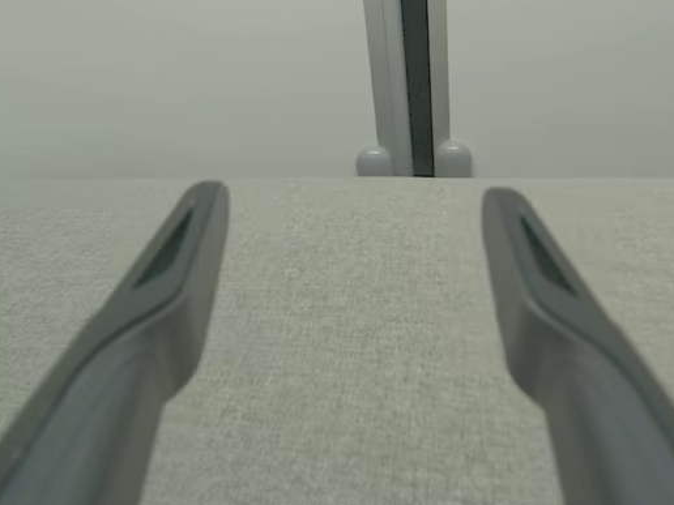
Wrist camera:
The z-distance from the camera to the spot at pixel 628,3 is 0.538 metres.
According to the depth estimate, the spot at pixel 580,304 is 0.081 metres from the camera.
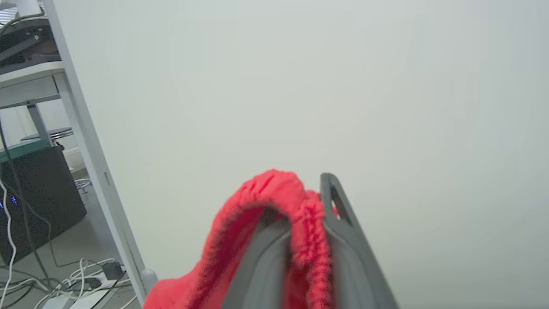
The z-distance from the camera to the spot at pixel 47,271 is 1.281 metres.
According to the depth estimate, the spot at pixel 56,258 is 1.374 metres from the camera.
